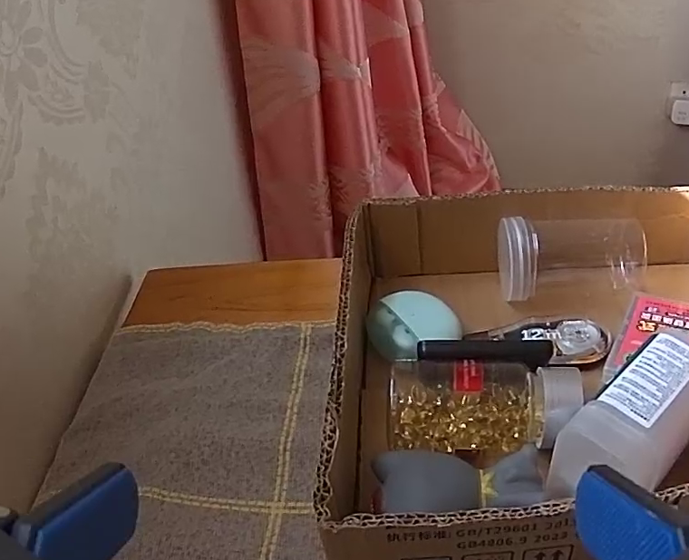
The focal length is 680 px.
From the lens, the surface at (582, 524) is about 12.8 cm away.
The front-to-back separation from the surface at (404, 222) back to the surface at (179, 207) is 22.2 cm.
Looking through the camera, the surface at (582, 334) is about 38.0 cm away.
Looking through the camera, the surface at (549, 313) is about 42.1 cm away.
The real-world distance between the surface at (547, 438) and the surface at (582, 334) is approximately 10.6 cm.
In camera coordinates, the surface at (505, 308) has a depth of 42.9 cm.
From where the picture was taken, the surface at (547, 438) is about 29.3 cm away.
A string stretched from the surface at (582, 524) to the surface at (549, 313) would measure 30.6 cm.
